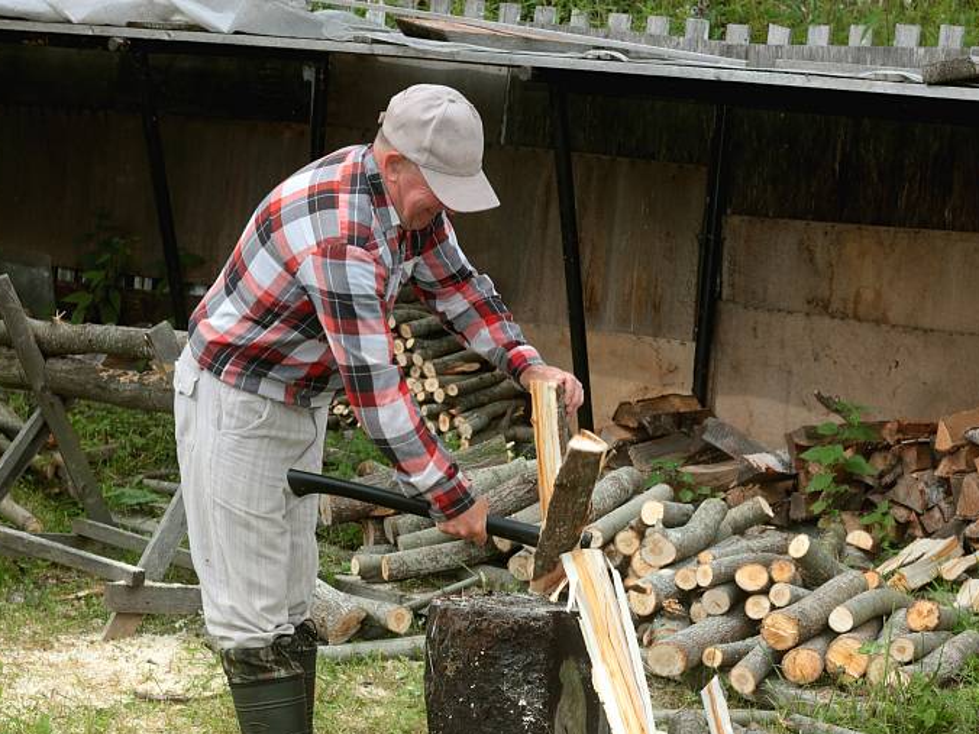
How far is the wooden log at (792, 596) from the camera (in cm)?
595.3
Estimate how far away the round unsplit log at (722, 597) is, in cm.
600.4
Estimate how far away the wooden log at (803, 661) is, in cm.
566.4
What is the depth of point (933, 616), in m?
5.84
